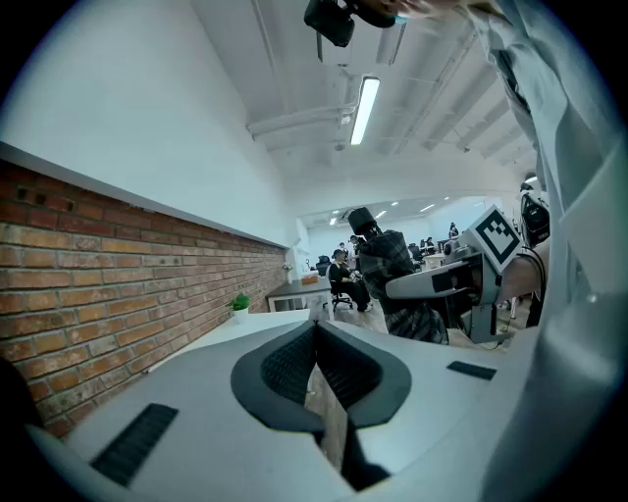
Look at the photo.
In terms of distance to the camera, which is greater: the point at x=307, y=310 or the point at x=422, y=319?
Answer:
the point at x=307, y=310
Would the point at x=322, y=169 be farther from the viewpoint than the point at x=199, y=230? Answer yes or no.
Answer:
yes
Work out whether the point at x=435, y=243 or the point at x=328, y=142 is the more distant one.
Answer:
the point at x=435, y=243
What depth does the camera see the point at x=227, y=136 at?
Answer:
1029 mm
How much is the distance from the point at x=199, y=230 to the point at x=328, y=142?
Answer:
2699 mm
